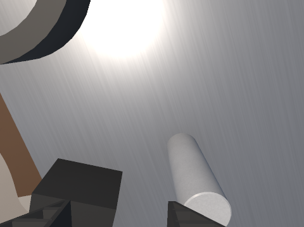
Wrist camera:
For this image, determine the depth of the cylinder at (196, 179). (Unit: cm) 12.7 cm.
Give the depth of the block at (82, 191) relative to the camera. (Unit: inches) 6.4 in.
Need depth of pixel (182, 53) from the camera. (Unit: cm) 18.0 cm.
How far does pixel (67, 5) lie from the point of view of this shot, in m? 0.130 m.
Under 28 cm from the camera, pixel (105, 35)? Yes.
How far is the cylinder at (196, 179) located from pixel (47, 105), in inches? 4.5 in.
